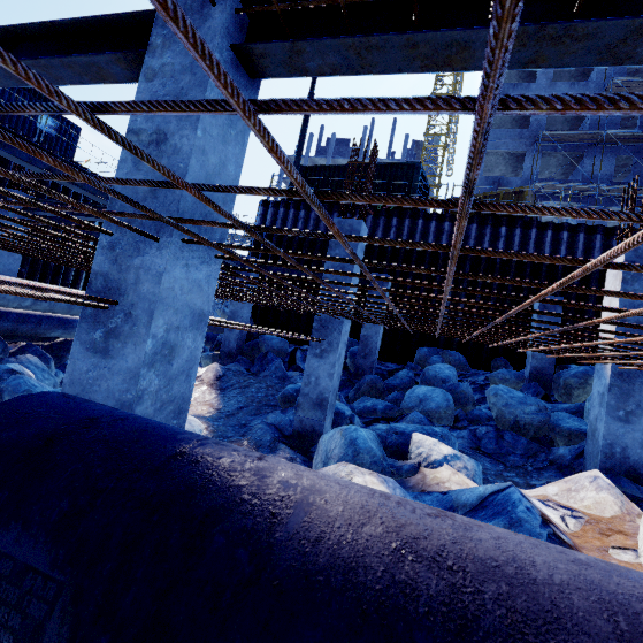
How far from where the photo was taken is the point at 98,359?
2.45m

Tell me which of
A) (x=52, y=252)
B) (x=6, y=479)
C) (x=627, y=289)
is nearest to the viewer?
(x=6, y=479)

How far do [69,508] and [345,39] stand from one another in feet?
9.12

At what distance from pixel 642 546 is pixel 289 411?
6.09 m

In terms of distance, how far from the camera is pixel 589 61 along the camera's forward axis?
213 cm

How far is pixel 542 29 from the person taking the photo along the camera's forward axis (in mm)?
1986

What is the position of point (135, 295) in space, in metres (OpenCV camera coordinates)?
(-1.23, -0.18, 2.42)

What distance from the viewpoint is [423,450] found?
5.04 metres

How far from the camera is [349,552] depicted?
0.76m

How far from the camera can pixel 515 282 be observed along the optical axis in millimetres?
1856

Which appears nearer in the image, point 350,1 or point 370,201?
point 370,201

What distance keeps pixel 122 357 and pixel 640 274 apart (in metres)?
7.31

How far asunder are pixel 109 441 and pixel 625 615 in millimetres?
1183

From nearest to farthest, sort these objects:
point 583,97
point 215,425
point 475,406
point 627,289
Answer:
1. point 583,97
2. point 627,289
3. point 215,425
4. point 475,406

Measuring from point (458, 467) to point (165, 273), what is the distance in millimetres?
4448

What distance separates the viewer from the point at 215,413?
8.91m

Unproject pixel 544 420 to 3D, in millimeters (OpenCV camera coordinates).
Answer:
(4689, 2065, 7833)

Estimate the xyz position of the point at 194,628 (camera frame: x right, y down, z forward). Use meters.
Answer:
(-0.23, 0.56, 0.70)

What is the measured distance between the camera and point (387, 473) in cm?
491

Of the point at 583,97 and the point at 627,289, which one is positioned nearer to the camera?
the point at 583,97

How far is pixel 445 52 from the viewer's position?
7.42ft

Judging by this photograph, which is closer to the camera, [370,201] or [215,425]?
[370,201]

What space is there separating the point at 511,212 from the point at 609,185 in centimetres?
3400
